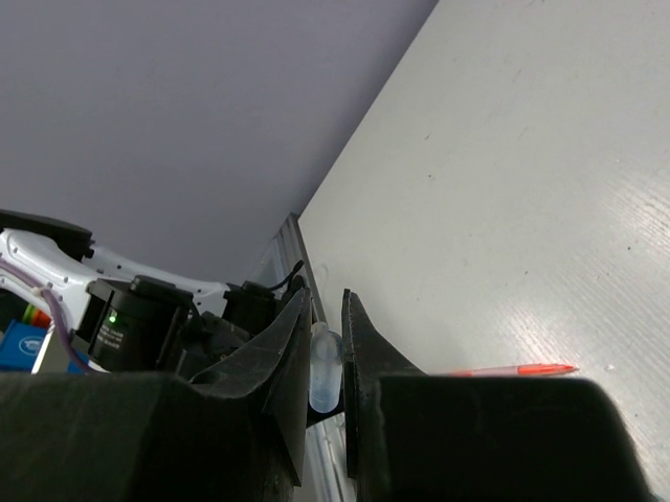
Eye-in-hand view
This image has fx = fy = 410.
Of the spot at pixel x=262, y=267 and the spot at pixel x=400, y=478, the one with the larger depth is the spot at pixel x=262, y=267.
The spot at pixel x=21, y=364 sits 234 centimetres from the camera.
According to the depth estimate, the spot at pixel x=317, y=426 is 58 centimetres from the camera.
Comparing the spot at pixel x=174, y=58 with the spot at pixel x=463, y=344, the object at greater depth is the spot at pixel x=174, y=58.
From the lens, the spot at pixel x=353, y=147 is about 78 centimetres away.
